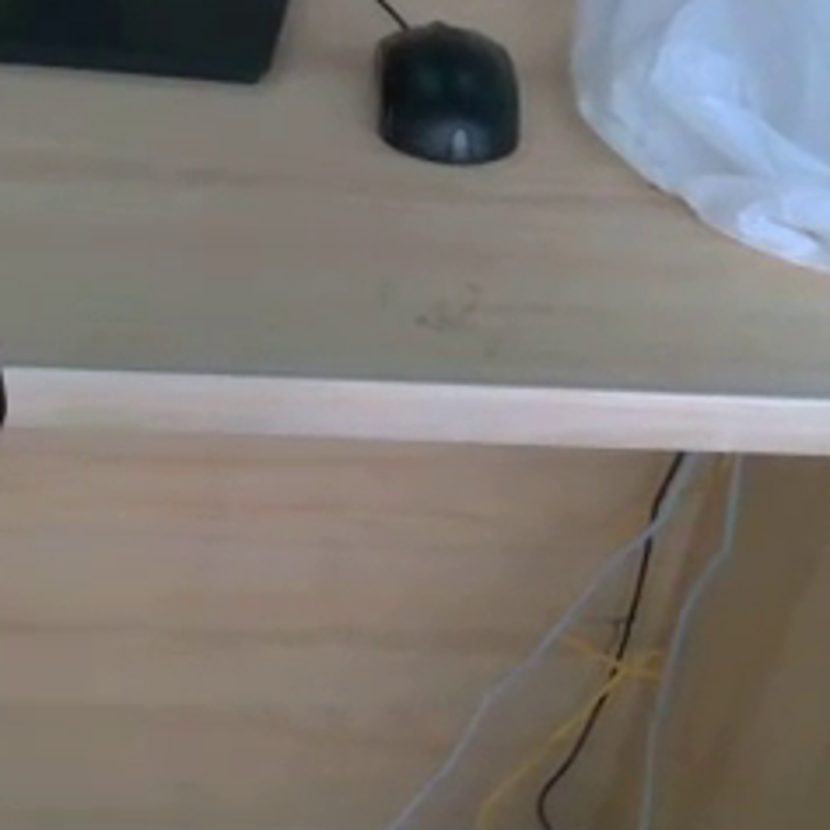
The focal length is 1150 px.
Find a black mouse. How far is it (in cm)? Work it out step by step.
Location: (446, 68)
Opposite edges: (379, 94), (520, 94)
Apparent size = 520 - 379 = 141 px
Actual size ~ 5.0 cm
Distance from the camera = focal length * actual size / apparent size = 1150 * 5.0 / 141 = 40.8 cm
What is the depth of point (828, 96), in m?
0.360
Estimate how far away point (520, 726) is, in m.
1.075
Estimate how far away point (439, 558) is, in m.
0.968
